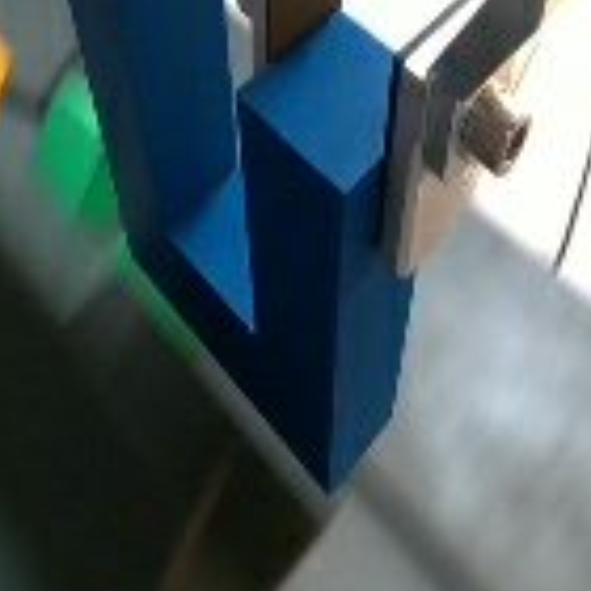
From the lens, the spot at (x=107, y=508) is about 16 cm away.
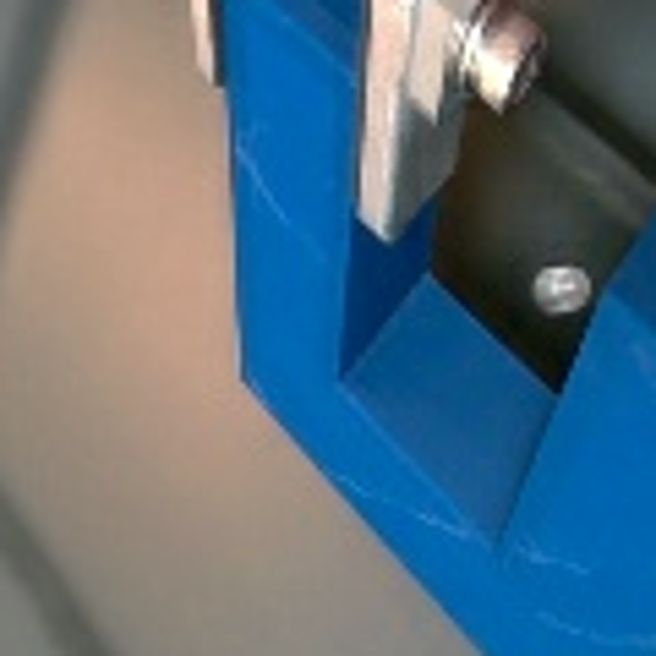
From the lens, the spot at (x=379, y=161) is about 12 cm away.
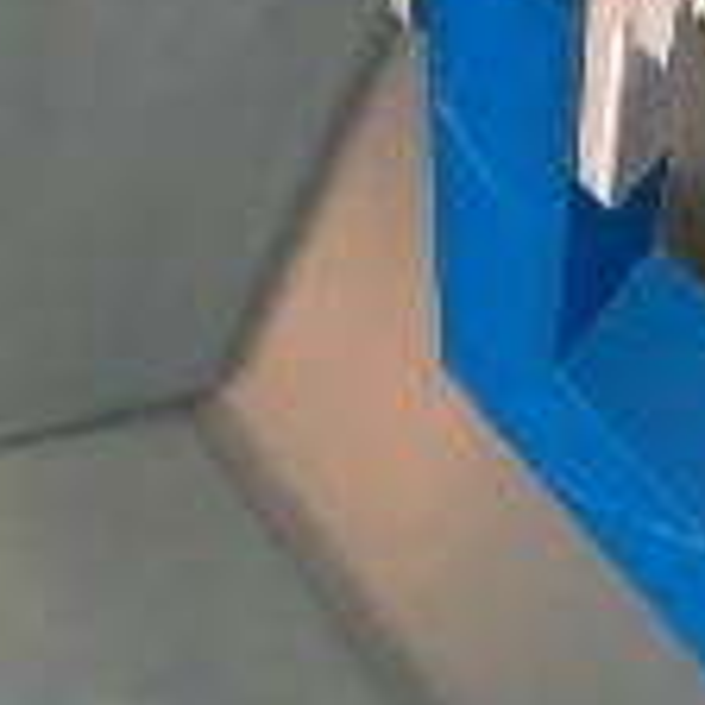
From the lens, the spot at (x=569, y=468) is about 19 cm away.
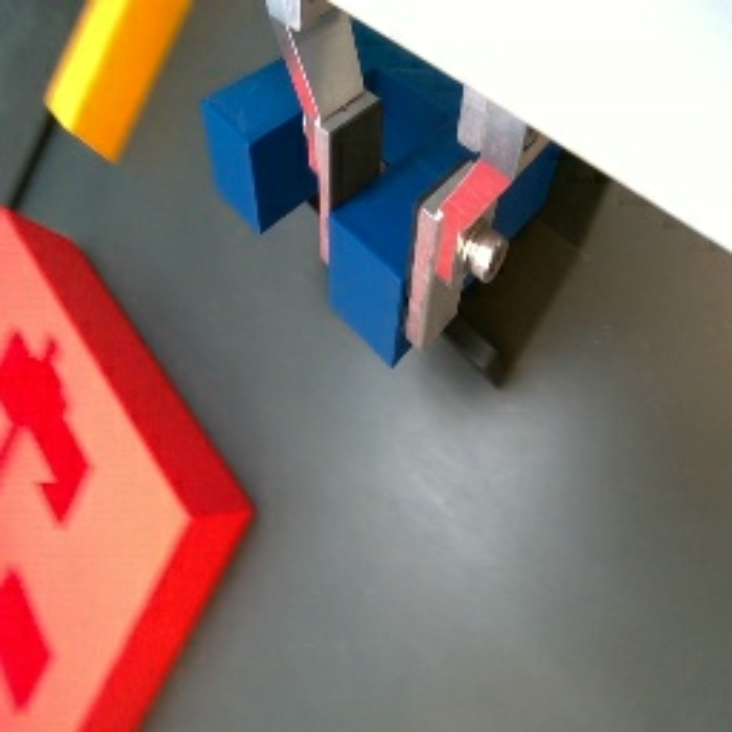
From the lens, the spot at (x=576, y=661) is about 18 cm away.
